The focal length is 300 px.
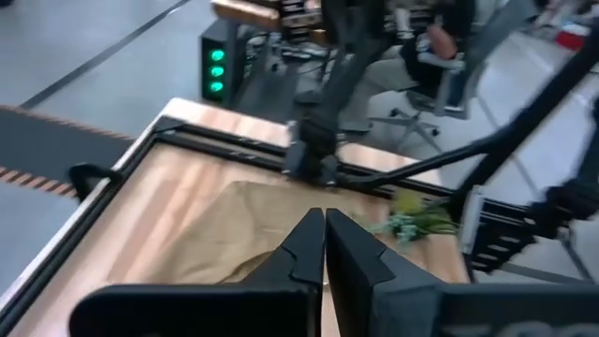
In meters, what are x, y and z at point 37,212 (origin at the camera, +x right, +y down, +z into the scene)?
(-1.245, 0.198, 1.417)

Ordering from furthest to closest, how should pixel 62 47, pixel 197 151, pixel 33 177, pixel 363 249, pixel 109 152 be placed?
pixel 62 47
pixel 109 152
pixel 33 177
pixel 197 151
pixel 363 249

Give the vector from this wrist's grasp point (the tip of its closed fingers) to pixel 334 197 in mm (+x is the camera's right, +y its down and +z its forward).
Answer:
(66, 40, 589)

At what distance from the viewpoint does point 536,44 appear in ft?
16.978

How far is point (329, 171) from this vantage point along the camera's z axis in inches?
28.08

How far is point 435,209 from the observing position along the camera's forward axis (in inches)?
23.35

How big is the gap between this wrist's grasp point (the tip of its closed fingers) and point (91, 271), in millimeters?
519

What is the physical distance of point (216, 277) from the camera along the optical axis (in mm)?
505

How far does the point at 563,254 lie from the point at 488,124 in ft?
4.683

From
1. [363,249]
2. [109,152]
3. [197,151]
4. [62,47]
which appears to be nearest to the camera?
[363,249]

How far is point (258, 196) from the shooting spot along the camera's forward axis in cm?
65.4

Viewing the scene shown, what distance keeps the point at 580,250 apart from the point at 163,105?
3.060m

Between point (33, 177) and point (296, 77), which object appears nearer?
point (33, 177)

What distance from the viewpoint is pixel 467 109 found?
81.13 inches

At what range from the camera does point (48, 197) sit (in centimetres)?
148.3

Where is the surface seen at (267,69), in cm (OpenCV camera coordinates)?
(-30.0, -88.9, 265.8)

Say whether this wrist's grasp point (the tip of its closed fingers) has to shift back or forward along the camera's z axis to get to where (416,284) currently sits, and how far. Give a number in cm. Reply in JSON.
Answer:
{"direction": "back", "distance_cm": 5.2}

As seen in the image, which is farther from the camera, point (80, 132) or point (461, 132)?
point (461, 132)

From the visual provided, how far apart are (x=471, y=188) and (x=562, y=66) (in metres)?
0.284

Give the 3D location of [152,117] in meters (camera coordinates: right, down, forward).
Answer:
(-1.025, -0.368, 2.072)

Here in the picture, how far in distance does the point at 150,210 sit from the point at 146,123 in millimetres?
1673

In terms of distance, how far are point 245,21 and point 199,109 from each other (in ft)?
2.954

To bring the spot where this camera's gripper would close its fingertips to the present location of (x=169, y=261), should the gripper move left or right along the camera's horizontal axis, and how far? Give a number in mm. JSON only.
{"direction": "left", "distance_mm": 232}

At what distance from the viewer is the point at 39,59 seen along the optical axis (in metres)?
2.252

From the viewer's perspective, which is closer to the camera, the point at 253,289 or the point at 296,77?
the point at 253,289

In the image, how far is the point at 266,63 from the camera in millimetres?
2638

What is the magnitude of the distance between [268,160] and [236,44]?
4.694 feet
